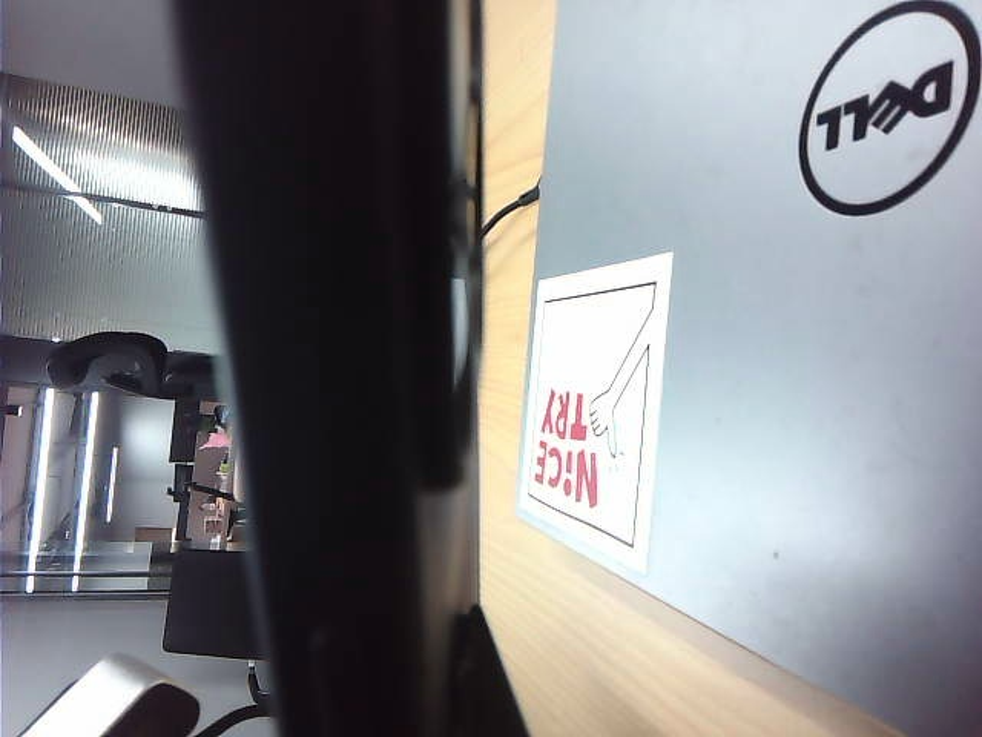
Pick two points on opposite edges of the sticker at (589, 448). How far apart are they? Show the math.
True size ≈ 9.3 cm
Edge pixels: (581, 548), (606, 266)
Size in pixels = √((606 − 581)² + (548 − 266)²) = 283 px
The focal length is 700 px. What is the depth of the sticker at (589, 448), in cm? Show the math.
Distance = focal length × true size / size in pixels = 700 × 9.3 / 283 = 23.0 cm
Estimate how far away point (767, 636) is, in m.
0.151
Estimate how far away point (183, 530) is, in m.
5.151
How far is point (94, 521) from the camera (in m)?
4.920
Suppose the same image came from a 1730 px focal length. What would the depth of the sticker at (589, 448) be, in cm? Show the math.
Distance = focal length × true size / size in pixels = 1730 × 9.3 / 283 = 56.9 cm
